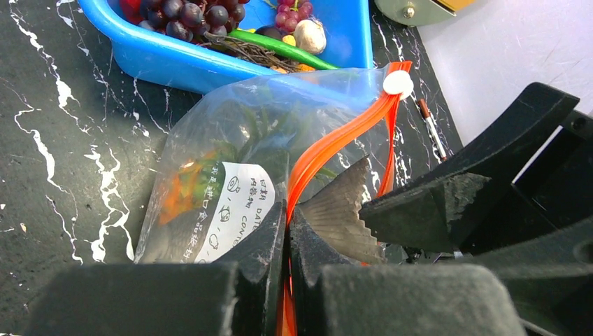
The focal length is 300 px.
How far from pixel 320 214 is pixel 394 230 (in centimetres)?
4.7

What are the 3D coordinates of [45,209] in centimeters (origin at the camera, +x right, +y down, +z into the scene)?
(-22.8, 3.6, 27.7)

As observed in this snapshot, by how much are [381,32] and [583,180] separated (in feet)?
1.899

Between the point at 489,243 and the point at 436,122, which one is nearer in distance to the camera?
the point at 489,243

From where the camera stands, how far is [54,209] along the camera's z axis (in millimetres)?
281

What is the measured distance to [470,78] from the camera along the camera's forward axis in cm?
70.3

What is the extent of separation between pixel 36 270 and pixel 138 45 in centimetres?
21.8

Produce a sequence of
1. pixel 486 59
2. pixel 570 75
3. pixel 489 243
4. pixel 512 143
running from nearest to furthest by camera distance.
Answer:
pixel 512 143
pixel 489 243
pixel 570 75
pixel 486 59

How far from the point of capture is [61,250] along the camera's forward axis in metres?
0.278

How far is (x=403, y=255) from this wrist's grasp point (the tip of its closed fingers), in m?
0.463

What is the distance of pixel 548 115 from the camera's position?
0.136m

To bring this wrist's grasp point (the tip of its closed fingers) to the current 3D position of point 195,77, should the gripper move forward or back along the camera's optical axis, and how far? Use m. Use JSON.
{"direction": "forward", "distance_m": 0.169}

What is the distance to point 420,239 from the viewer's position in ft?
0.560

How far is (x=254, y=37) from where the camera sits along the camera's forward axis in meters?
0.350

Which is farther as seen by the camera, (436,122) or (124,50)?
(436,122)

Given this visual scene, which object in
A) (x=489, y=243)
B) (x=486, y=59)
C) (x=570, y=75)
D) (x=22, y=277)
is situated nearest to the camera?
(x=489, y=243)

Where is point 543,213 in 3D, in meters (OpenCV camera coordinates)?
(0.122, 0.021, 0.144)

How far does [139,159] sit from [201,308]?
13.31 inches

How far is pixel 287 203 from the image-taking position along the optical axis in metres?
0.131

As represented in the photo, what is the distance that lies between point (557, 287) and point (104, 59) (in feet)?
1.343

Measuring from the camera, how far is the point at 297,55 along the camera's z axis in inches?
14.14

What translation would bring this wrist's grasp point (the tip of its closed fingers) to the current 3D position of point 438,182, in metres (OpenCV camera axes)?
(0.076, -0.013, 0.002)

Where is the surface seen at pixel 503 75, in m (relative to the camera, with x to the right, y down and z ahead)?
(0.465, -0.209, 0.654)

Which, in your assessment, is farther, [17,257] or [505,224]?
[17,257]

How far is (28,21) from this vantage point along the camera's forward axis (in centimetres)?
29.6

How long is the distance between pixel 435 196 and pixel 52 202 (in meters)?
0.325

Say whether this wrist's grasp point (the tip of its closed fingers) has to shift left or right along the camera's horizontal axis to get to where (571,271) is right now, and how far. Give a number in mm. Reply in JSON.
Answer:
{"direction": "right", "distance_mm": 96}
